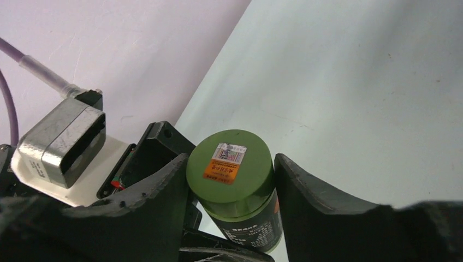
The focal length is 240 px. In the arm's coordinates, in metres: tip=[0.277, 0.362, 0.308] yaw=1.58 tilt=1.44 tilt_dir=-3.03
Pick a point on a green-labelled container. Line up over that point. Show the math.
Green-labelled container: pixel (230, 174)
Going straight down, the gripper lands at: (350, 219)
Error right in the image: about 0.012 m, after correcting for the viewing angle (in raw pixels, the point is left of the landing spot)
Error up in the image: about -0.017 m, after correcting for the viewing angle (in raw pixels, the point is above the landing spot)
Image right, in the arm's axes = (cos(yaw), sin(yaw)) = (cos(1.58), sin(1.58)) = (-0.009, 1.000)
Image up, in the arm's axes = (-sin(yaw), cos(yaw)) = (-1.000, -0.009)
Move = error right * image right + error up * image up = 0.012 * (-0.009, 1.000) + (-0.017) * (-1.000, -0.009) = (0.017, 0.012) m
Target = tip + move = (0.277, 0.362) + (0.017, 0.012) = (0.294, 0.374) m
Length of the move = sqrt(0.017^2 + 0.012^2) = 0.021 m
Lined up already (within 0.02 m)? 0.021 >= 0.02, so no
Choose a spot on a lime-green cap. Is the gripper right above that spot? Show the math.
Lime-green cap: pixel (232, 197)
Going straight down, the gripper lands at: (350, 219)
Error right in the image: about 0.014 m, after correcting for the viewing angle (in raw pixels, the point is left of the landing spot)
Error up in the image: about -0.030 m, after correcting for the viewing angle (in raw pixels, the point is above the landing spot)
Image right, in the arm's axes = (cos(yaw), sin(yaw)) = (cos(1.58), sin(1.58)) = (-0.009, 1.000)
Image up, in the arm's axes = (-sin(yaw), cos(yaw)) = (-1.000, -0.009)
Move = error right * image right + error up * image up = 0.014 * (-0.009, 1.000) + (-0.030) * (-1.000, -0.009) = (0.030, 0.014) m
Target = tip + move = (0.277, 0.362) + (0.030, 0.014) = (0.307, 0.376) m
Length of the move = sqrt(0.030^2 + 0.014^2) = 0.033 m
Lined up (within 0.02 m)? 0.033 >= 0.02, so no
